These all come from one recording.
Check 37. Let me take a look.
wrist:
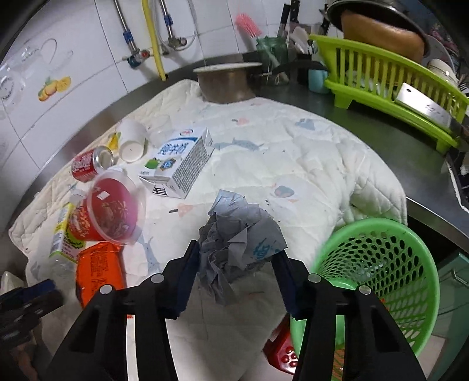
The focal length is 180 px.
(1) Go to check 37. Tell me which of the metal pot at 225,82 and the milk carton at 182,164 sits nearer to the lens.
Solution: the milk carton
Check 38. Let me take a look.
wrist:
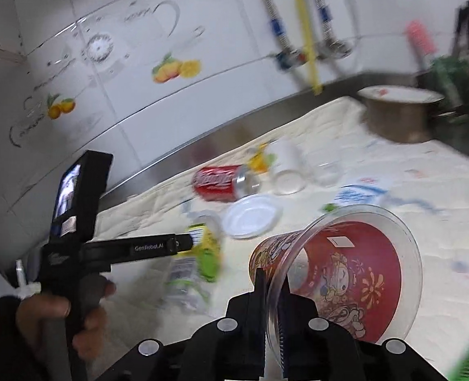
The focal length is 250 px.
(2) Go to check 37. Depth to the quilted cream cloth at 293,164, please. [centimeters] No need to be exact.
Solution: 23 cm
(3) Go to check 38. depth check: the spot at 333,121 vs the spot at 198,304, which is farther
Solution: the spot at 333,121
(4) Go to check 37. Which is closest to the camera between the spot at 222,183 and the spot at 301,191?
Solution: the spot at 301,191
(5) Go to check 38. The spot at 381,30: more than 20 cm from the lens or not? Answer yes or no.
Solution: yes
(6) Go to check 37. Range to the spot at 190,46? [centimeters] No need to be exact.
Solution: 45 cm
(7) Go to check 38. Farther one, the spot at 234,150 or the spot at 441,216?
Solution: the spot at 234,150
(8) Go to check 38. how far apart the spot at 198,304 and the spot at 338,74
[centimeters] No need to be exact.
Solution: 63 cm
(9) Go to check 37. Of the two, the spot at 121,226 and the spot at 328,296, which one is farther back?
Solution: the spot at 121,226
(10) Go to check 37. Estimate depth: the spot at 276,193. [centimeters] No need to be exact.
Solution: 20 cm
